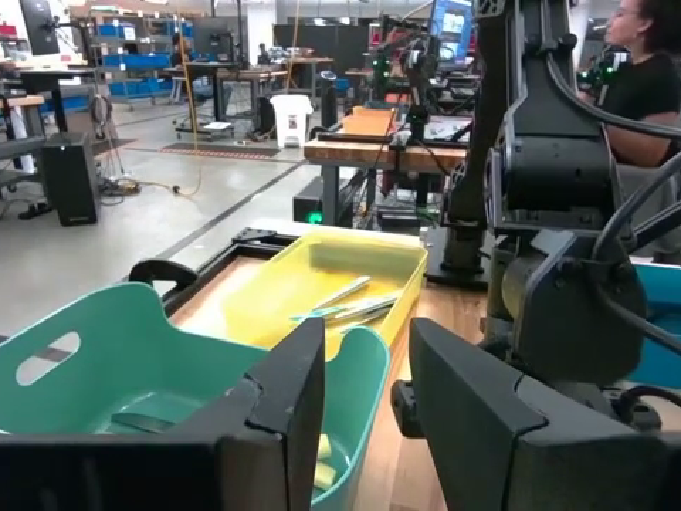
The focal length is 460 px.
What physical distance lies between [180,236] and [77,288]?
787 mm

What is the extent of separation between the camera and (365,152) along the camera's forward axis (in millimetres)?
1691

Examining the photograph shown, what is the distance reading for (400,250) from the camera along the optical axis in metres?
0.70

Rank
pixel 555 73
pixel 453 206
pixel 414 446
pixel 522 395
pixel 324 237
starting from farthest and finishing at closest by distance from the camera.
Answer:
pixel 324 237
pixel 453 206
pixel 414 446
pixel 555 73
pixel 522 395

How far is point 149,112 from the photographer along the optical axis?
5834 mm

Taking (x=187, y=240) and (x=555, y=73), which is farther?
(x=187, y=240)

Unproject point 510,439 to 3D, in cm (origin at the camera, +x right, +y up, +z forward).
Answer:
(2.2, -2.4, 6.1)

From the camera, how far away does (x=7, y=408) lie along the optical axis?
33.0cm

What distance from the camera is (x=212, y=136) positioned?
542.8 cm

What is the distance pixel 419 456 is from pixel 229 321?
0.802 feet

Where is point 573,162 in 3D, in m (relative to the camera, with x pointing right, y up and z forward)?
(0.144, 0.057, 0.286)

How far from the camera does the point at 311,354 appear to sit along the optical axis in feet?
0.27

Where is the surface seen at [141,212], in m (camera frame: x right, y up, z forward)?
(-1.493, 0.324, 3.399)

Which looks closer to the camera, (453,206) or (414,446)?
(414,446)

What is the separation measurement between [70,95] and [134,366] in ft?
13.91

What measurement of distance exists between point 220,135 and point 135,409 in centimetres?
537.7

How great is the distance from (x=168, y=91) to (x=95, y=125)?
5.594ft

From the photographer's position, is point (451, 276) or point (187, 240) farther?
point (187, 240)

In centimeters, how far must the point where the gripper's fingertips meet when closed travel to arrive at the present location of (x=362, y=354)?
26.1

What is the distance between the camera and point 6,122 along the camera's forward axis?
3378 mm

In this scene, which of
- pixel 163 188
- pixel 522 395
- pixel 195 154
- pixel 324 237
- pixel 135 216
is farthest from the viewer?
pixel 195 154

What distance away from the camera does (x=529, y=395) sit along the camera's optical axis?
6.9cm

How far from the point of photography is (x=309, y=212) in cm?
217.5

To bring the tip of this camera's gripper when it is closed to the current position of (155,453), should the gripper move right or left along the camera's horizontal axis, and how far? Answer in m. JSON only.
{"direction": "left", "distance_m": 0.022}

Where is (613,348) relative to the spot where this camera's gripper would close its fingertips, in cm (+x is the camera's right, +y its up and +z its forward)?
(12.9, -2.7, 12.2)

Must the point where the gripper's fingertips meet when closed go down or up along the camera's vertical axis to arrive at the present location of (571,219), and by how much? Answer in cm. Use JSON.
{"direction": "up", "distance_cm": 4.2}

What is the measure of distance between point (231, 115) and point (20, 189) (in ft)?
8.34
